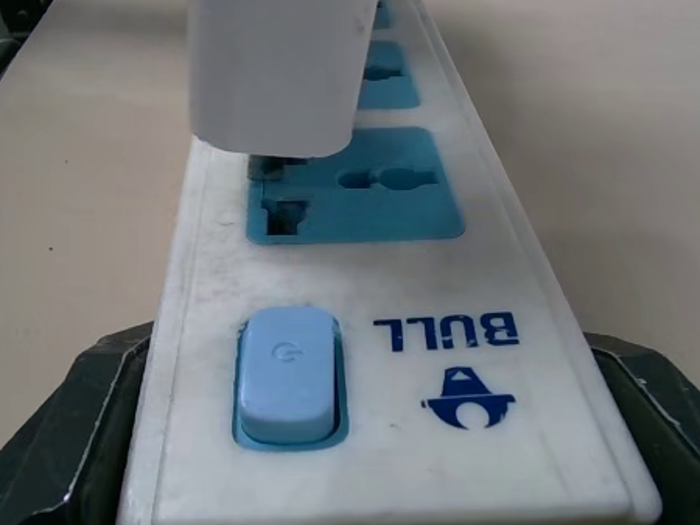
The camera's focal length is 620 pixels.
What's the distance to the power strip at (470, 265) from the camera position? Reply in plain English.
The power strip at (470, 265) has a depth from the camera of 0.084 metres.

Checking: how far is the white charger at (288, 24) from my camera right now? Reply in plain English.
The white charger at (288, 24) appears at a camera distance of 0.071 metres.

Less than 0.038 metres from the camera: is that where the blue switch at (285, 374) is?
no

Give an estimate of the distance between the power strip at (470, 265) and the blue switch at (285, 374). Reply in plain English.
Taking depth into account, the power strip at (470, 265) and the blue switch at (285, 374) are 0.031 metres apart.

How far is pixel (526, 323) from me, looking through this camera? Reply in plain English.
Seen from the camera, pixel (526, 323) lies at a depth of 0.076 metres.

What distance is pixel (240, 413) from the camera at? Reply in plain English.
The photo places pixel (240, 413) at a depth of 0.064 metres.

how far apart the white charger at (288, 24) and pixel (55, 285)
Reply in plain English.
The white charger at (288, 24) and pixel (55, 285) are 0.093 metres apart.

